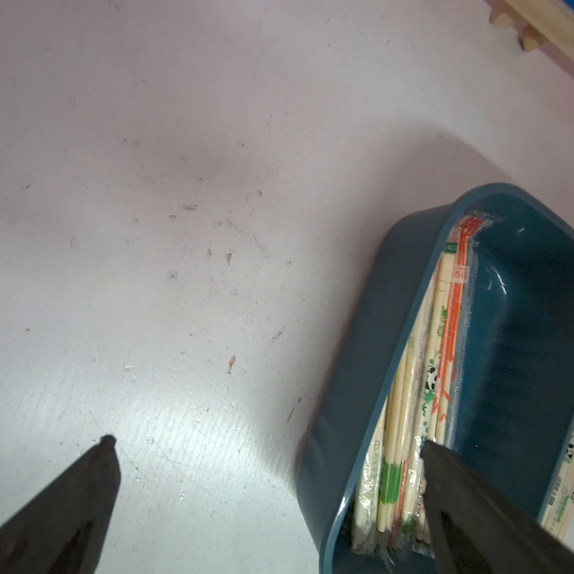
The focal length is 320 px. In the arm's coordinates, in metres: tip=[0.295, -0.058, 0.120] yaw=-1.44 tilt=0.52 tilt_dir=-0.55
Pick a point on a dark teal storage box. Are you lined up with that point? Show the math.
Dark teal storage box: pixel (539, 312)
Where the gripper would land: (205, 358)
Error right in the picture ≈ 0.257 m
Error up in the picture ≈ 0.016 m
Picture right, in the arm's axes = (cos(yaw), sin(yaw)) = (cos(-1.44), sin(-1.44)) = (0.130, -0.991)
Picture up, in the arm's axes = (-sin(yaw), cos(yaw)) = (0.991, 0.130)
Move = error right × picture right + error up × picture up = 0.257 × (0.130, -0.991) + 0.016 × (0.991, 0.130) = (0.049, -0.253) m
Target = tip + move = (0.295, -0.058) + (0.049, -0.253) = (0.344, -0.311) m
Distance to move = √(0.049² + (-0.253)²) = 0.258 m
Lined up (within 0.02 m)? 0.258 ≥ 0.02, so no
